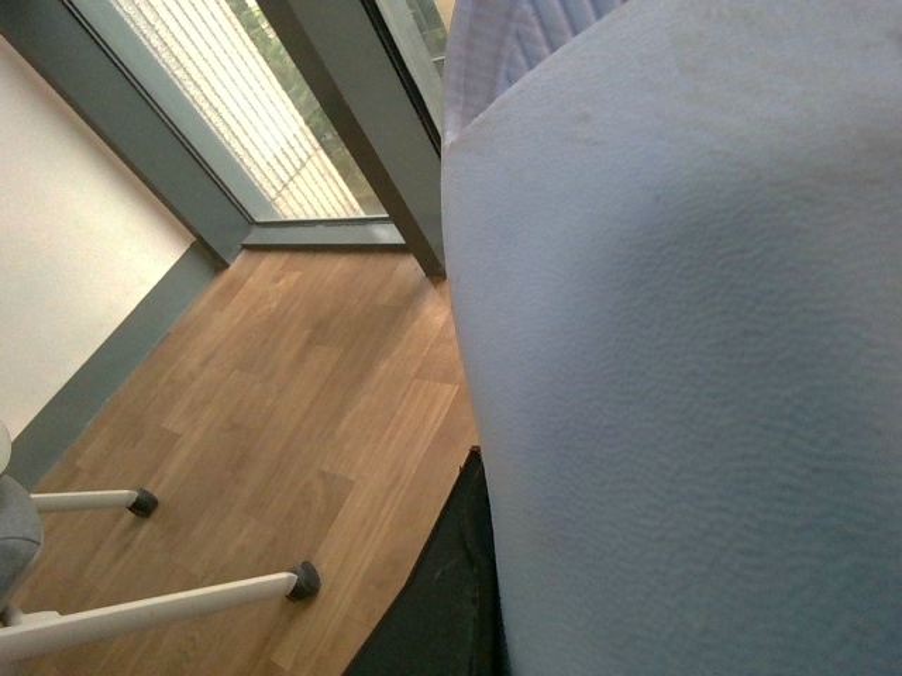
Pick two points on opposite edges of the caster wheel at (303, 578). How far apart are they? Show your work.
True span: about 4.7 cm
Edges: (303, 562), (303, 597)
Apparent span = 597 - 562 = 35 px
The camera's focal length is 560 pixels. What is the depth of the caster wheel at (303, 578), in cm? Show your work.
Distance from the camera = focal length * true span / apparent span = 560 * 4.7 / 35 = 75.2 cm
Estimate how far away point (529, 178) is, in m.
0.067
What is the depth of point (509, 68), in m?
0.086
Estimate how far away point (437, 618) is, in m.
0.062
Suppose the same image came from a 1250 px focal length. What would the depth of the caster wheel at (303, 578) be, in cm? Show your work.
Distance from the camera = focal length * true span / apparent span = 1250 * 4.7 / 35 = 167.9 cm
